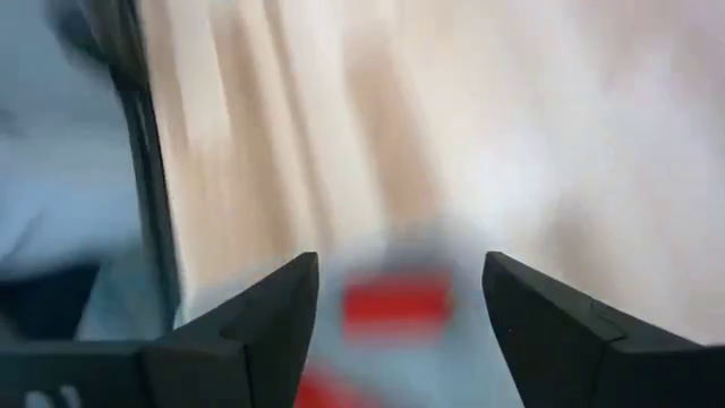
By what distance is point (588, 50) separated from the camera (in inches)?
8.88

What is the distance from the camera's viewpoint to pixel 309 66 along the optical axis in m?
0.242

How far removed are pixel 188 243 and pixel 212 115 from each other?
0.086 metres

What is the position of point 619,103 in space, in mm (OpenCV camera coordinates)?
(153, -63, 220)

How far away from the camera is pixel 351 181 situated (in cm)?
23.0

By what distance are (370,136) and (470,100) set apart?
66 mm

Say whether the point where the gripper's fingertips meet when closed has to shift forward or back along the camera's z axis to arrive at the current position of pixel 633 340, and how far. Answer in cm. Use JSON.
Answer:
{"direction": "back", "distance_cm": 5.1}

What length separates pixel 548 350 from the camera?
73 millimetres

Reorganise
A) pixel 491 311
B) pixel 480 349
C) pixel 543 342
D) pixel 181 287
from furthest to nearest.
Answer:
pixel 181 287 > pixel 480 349 > pixel 491 311 > pixel 543 342

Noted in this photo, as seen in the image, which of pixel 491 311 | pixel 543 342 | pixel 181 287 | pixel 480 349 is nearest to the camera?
pixel 543 342

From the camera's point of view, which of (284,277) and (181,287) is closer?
(284,277)

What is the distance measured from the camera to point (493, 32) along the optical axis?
0.763ft

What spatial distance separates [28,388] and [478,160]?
219mm

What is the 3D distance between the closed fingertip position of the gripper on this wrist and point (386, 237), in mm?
114

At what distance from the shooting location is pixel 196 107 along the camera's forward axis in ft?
0.808

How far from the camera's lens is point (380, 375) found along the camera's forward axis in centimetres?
21.4

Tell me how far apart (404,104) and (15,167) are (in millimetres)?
270

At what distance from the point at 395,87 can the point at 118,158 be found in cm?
19.2

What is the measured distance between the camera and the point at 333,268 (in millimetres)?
224

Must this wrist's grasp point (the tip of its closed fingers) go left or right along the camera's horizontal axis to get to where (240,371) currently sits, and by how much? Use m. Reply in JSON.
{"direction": "left", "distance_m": 0.030}

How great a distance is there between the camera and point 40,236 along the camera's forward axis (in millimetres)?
246

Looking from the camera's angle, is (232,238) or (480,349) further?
(232,238)

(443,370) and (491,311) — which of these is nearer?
(491,311)

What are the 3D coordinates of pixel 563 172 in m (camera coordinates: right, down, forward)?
(0.117, -0.021, 0.218)

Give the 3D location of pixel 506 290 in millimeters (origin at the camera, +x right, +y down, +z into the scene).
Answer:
(34, 20, 89)

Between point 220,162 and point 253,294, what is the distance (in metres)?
0.186

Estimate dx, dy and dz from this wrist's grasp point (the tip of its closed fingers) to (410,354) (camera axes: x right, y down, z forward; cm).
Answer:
(1.4, 6.8, 10.5)
